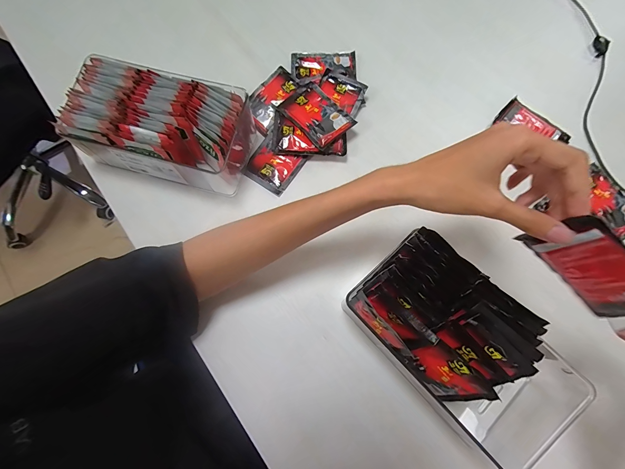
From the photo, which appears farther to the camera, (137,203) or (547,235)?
(137,203)

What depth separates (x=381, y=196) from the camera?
0.247m

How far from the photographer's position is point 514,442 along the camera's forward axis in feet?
1.035

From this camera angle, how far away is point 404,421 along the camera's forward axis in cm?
31.3

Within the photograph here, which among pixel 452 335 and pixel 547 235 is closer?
pixel 547 235

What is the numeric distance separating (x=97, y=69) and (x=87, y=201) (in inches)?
37.17

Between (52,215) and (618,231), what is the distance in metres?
1.504

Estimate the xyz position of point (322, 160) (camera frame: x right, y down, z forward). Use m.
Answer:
(0.014, -0.104, 0.416)

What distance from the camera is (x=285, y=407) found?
1.058 feet

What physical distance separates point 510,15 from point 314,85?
1.255ft

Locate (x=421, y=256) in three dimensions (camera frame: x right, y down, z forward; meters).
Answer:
(0.103, 0.021, 0.280)

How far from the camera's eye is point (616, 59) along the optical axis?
1.855 ft

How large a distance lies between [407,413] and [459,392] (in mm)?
68

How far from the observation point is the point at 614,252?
0.213 meters

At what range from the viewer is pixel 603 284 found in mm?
231

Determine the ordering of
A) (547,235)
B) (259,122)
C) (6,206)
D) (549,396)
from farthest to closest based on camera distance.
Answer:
(6,206)
(259,122)
(549,396)
(547,235)

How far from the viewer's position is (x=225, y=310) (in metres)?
0.347

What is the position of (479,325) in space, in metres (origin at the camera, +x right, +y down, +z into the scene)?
(0.157, 0.086, 0.278)

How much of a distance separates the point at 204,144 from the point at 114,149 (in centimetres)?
10.5

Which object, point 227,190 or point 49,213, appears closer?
point 227,190

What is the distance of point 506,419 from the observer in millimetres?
323

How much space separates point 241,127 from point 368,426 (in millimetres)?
397

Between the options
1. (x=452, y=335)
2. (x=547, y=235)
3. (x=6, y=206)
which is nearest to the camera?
(x=547, y=235)
